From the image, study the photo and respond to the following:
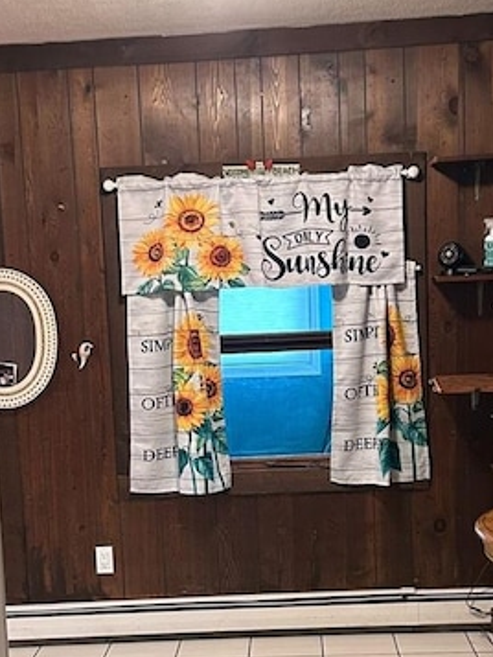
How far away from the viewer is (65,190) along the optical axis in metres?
4.57

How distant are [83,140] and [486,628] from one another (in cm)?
260

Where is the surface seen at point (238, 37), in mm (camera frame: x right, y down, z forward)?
(-33, -1151, 4486)

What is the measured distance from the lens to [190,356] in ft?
14.7

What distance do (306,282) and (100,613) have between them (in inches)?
65.0

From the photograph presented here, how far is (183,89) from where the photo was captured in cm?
452

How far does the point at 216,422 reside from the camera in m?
4.47

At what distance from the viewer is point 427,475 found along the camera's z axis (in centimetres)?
446

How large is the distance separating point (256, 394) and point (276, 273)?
1.78ft

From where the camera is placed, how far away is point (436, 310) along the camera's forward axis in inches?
176

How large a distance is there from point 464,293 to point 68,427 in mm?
1743

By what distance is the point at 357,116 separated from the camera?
4.49m

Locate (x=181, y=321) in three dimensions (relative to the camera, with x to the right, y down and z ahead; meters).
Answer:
(-0.27, -0.02, 4.47)

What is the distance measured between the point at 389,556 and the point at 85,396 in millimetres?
1457

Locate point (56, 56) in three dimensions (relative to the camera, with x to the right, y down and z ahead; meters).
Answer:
(-0.77, -1.09, 4.52)

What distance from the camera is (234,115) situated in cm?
452

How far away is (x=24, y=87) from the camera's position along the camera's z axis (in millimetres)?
4550

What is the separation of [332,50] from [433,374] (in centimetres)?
136
